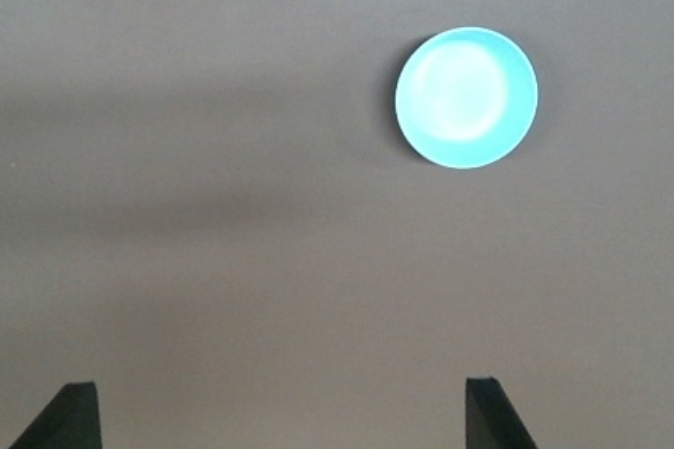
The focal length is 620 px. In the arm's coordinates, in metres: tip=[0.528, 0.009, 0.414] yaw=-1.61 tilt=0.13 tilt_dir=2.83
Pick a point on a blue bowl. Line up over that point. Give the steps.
Blue bowl: pixel (468, 95)
Spot straight below the gripper: (323, 118)
Error right in the image: about 0.132 m
Error up in the image: about 0.019 m
Image right, in the arm's axes = (cos(yaw), sin(yaw)) = (cos(-1.61), sin(-1.61)) = (-0.039, -0.999)
Image up, in the arm's axes = (-sin(yaw), cos(yaw)) = (0.999, -0.039)
Move = error right * image right + error up * image up = 0.132 * (-0.039, -0.999) + 0.019 * (0.999, -0.039) = (0.014, -0.133) m
Goal = tip + move = (0.528, 0.009) + (0.014, -0.133) = (0.542, -0.124) m
Distance to move = sqrt(0.014^2 + (-0.133)^2) = 0.134 m
Lined up to begin with (within 0.02 m)? 0.134 >= 0.02, so no
